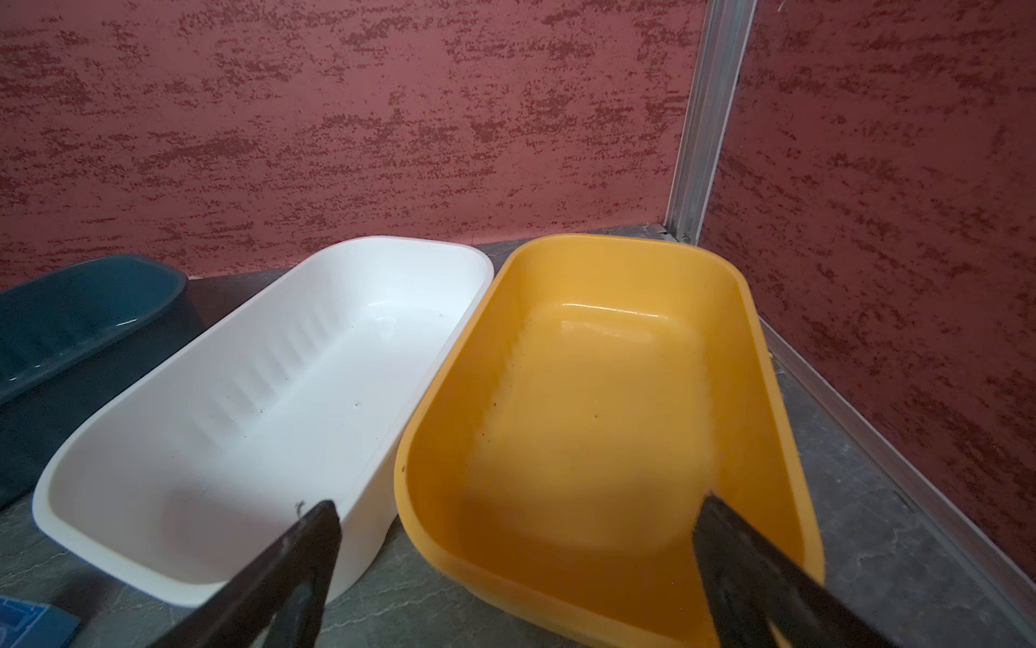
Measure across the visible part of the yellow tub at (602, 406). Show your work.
Real size ≈ 17.2 cm
Edges: (397, 505), (781, 399)
Size in pixels = √((781 - 397)² + (505 - 399)²) = 398 px
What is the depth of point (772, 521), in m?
0.145
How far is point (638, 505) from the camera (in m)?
0.195
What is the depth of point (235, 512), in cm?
20.9
